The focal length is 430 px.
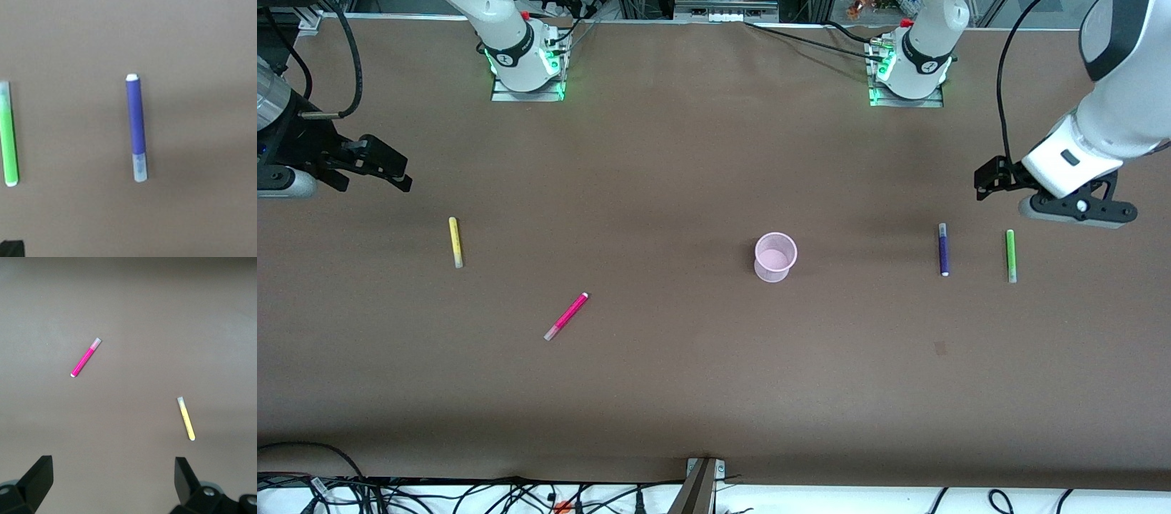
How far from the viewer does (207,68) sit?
1.629 feet

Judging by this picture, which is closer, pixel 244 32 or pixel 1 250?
pixel 1 250

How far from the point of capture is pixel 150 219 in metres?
0.561

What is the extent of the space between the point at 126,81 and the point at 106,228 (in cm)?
19.5

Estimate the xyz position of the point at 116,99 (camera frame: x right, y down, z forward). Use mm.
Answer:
(-14, -36, 525)

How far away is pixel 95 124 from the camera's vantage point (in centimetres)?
53.8

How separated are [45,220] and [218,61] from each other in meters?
0.302

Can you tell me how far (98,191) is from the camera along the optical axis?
22.11 inches

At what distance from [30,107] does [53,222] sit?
0.153 meters

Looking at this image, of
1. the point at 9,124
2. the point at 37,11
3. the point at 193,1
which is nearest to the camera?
the point at 193,1

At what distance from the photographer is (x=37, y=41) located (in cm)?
52.1

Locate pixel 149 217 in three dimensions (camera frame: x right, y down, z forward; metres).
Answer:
(0.028, 0.112, 0.560)

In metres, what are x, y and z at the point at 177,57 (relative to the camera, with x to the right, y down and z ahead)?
(0.058, -0.084, 0.499)

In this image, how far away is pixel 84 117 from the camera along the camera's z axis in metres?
0.537

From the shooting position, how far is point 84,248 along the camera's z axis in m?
0.587

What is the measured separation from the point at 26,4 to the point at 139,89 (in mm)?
167

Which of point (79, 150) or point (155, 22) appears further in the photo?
point (79, 150)

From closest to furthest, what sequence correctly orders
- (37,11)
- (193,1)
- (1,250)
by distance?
(1,250)
(193,1)
(37,11)

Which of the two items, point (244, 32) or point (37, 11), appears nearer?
point (244, 32)

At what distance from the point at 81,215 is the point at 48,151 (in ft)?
0.304

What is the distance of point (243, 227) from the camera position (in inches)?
21.39

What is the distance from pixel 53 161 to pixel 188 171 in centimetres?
16.8

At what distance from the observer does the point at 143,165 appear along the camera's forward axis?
21.17 inches
